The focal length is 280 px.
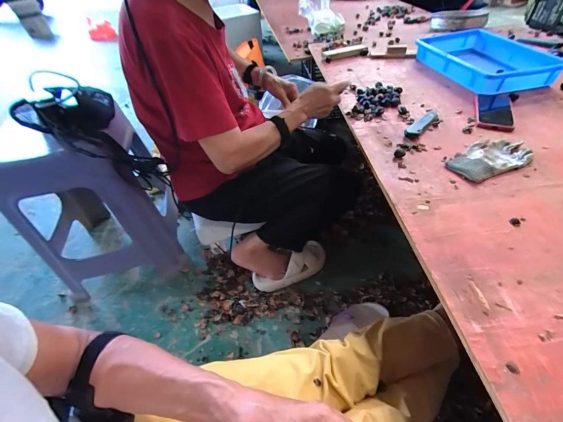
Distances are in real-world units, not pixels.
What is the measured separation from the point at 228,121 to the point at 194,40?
14.7 cm

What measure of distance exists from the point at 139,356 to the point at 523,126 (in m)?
0.89

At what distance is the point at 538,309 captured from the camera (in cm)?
35.6

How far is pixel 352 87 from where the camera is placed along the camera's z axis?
0.86 m

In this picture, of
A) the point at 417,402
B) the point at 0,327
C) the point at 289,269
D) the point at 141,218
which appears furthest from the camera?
the point at 289,269

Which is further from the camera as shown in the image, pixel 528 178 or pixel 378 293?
pixel 378 293

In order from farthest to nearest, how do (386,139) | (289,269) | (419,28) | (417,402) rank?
(419,28)
(289,269)
(386,139)
(417,402)

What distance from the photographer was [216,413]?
237 mm

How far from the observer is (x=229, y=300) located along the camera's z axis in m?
0.81

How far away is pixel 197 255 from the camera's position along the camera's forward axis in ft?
3.15

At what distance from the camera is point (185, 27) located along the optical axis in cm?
45.4

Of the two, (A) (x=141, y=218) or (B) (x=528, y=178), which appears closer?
(B) (x=528, y=178)

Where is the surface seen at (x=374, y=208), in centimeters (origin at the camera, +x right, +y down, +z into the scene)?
(34.1, -0.8, 101.5)

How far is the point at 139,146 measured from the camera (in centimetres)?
84.2

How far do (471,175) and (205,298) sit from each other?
0.75 meters

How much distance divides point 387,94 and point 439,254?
21.07 inches

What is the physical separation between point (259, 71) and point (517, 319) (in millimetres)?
832

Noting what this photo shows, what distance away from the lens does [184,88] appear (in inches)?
19.65

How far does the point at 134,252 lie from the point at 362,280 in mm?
677

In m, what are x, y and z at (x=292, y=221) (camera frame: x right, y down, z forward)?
(0.031, 0.030, 0.770)

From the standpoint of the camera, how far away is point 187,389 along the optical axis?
0.26 m

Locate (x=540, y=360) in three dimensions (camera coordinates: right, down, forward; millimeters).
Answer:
(295, 171, 315)

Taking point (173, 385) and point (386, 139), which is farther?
point (386, 139)
